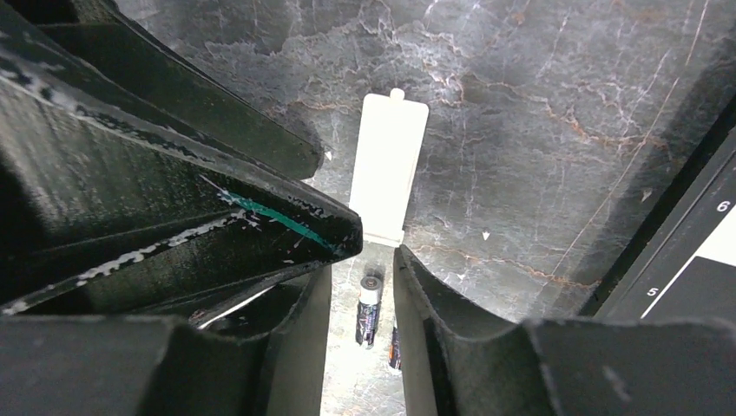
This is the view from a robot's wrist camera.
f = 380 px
How far away does the surface at (140, 315) sit from the point where this was shot? It's about 3.5 in away.
Give the 3D distance separating the surface at (509, 133) and the surface at (140, 315). 4.9 in
Which is closest to the camera between the surface at (394, 104) and the surface at (293, 366)? Should be the surface at (293, 366).
Please report the distance between the lens and the surface at (391, 29). Looks like 4.9 in.
What's the range from the camera to the surface at (509, 133)? Roughly 5.2 in from the viewpoint.
closest to cam between the surface at (392, 243) and the surface at (211, 394)? The surface at (211, 394) is in front.
